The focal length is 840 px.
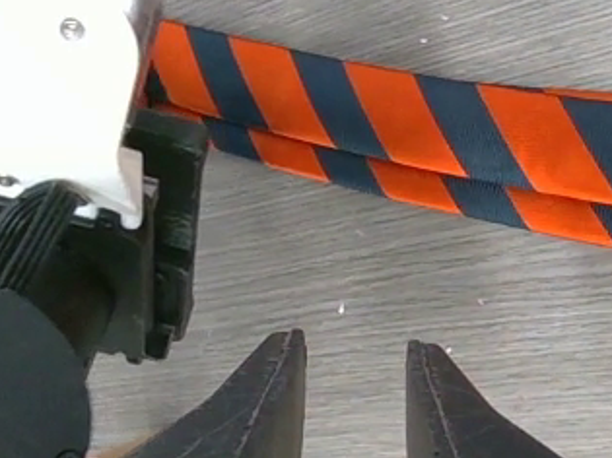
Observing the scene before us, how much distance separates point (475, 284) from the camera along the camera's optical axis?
317mm

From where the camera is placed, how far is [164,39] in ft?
1.23

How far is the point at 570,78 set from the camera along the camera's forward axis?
295 millimetres

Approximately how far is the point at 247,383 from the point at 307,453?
253 millimetres

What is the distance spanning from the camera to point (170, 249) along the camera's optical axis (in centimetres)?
27.0

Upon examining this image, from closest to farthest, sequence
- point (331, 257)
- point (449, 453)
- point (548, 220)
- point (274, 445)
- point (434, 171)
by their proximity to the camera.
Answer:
1. point (449, 453)
2. point (274, 445)
3. point (548, 220)
4. point (434, 171)
5. point (331, 257)

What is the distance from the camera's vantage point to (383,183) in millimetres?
329

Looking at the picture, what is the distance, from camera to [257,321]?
37.2cm

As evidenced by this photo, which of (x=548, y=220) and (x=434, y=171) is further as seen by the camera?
(x=434, y=171)

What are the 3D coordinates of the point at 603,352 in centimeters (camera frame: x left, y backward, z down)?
(-10.7, -29.3, 4.4)

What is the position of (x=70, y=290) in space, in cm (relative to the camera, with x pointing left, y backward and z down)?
(6.3, -23.1, 1.7)

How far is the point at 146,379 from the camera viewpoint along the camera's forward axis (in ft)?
1.33

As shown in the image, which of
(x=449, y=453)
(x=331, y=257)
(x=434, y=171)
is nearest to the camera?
(x=449, y=453)

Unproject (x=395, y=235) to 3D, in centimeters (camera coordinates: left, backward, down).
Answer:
(-3.6, -33.4, 0.3)

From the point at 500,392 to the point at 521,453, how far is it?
0.23 metres

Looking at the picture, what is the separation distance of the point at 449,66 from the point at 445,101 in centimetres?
1.8

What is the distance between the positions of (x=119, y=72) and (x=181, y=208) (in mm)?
75

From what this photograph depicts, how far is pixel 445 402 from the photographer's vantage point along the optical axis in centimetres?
11.0

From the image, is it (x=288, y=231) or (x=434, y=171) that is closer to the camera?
(x=434, y=171)

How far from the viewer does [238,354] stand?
0.38 m

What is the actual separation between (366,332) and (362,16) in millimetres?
127

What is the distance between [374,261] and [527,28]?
10.7 centimetres
